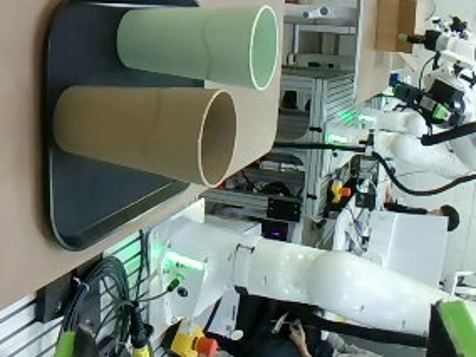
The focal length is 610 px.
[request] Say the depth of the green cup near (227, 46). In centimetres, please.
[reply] About 58 centimetres.
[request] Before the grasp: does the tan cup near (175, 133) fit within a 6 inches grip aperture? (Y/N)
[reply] Y.
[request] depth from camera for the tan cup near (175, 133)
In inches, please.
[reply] Somewhere near 20 inches.
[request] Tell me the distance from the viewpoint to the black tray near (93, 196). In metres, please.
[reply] Roughly 0.64 metres from the viewpoint.
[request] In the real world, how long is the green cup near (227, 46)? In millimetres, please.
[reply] close to 172 millimetres
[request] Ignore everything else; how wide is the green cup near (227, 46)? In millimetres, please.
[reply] Around 70 millimetres across.
